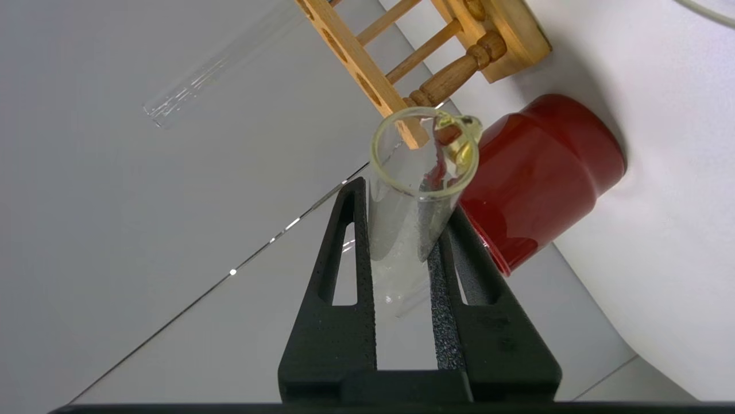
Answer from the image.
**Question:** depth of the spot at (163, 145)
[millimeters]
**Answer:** Roughly 409 millimeters

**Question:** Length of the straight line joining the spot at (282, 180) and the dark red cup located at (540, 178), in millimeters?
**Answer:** Roughly 290 millimeters

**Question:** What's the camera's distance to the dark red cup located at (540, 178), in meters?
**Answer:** Roughly 0.200 meters

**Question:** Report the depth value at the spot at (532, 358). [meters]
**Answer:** Roughly 0.069 meters

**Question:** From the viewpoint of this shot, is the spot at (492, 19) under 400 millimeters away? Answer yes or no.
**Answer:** Yes

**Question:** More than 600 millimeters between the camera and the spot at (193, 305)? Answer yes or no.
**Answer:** No

